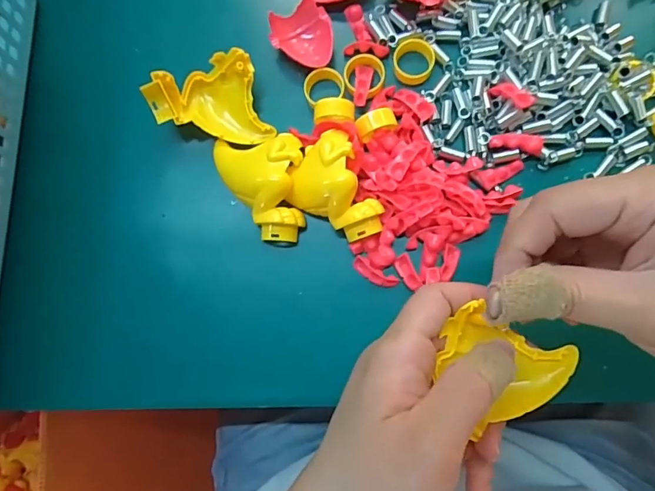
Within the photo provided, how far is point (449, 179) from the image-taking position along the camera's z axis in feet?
0.961

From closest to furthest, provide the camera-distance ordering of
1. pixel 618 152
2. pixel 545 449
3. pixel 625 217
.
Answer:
pixel 625 217, pixel 618 152, pixel 545 449

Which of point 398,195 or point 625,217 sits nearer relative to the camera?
point 625,217

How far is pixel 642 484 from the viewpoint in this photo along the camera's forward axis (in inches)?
15.97

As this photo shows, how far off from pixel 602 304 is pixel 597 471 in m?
0.291

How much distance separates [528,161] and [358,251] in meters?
0.120

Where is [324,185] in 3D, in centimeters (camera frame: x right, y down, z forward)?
(-0.2, -3.6, 28.6)

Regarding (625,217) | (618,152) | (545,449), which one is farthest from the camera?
(545,449)

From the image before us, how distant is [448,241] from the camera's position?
0.946 ft

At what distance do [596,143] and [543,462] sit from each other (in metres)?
0.252

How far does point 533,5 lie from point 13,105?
33.9 centimetres

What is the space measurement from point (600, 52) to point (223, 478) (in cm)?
46.9

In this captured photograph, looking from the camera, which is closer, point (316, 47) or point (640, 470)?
point (316, 47)

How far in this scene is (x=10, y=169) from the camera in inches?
12.15

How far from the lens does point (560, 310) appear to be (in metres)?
0.179

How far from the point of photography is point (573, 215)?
17.6 centimetres

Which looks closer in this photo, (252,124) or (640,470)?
(252,124)

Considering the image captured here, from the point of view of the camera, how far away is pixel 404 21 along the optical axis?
1.001 ft

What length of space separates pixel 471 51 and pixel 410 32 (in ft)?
0.134

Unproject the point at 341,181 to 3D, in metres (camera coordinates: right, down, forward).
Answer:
(0.008, -0.037, 0.276)

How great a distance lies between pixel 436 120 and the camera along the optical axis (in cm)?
29.8

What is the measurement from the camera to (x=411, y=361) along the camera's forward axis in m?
0.193

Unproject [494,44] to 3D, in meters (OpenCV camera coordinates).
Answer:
(0.105, -0.126, 0.297)
